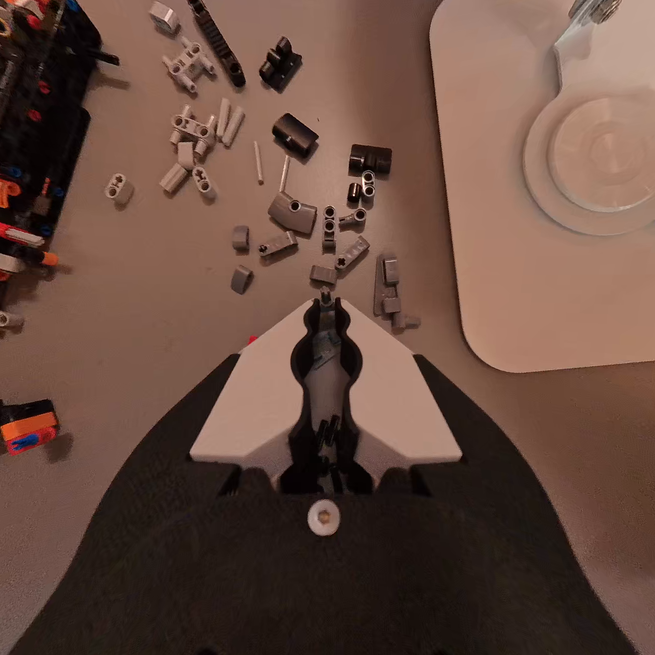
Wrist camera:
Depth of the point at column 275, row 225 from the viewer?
164 mm
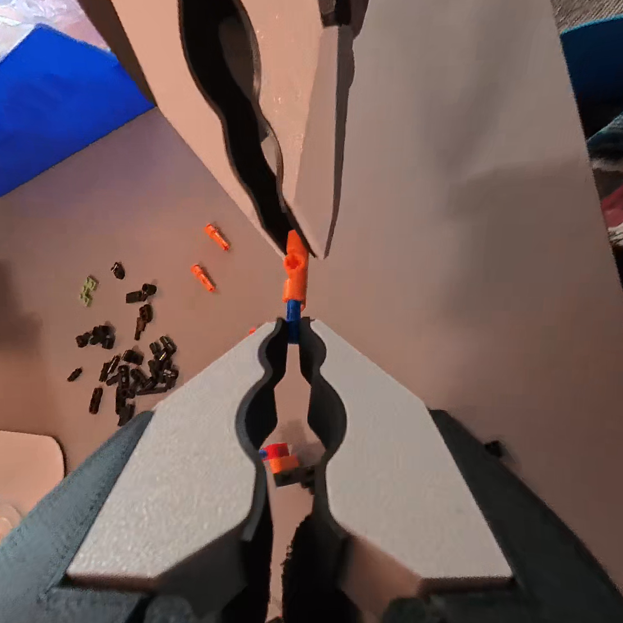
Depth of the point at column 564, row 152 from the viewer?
226 mm
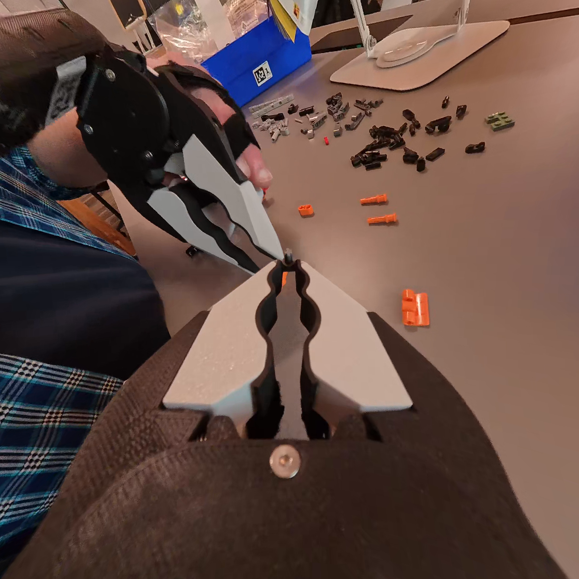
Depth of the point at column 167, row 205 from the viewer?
188 mm
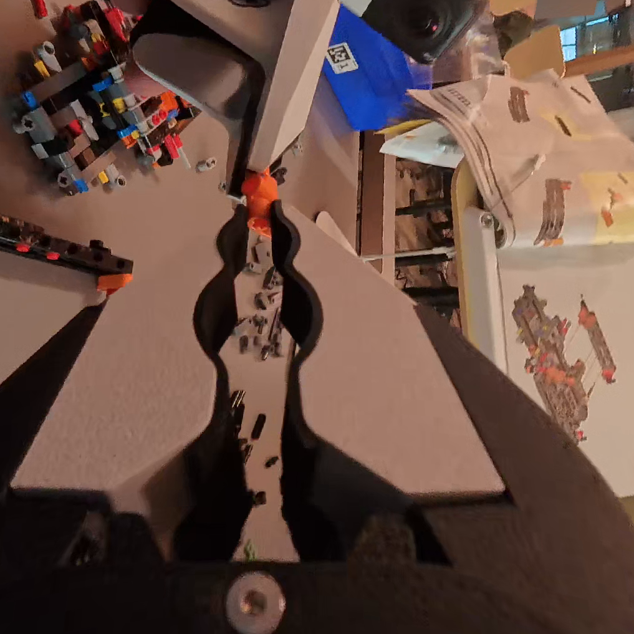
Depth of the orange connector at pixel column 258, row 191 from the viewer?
141 mm
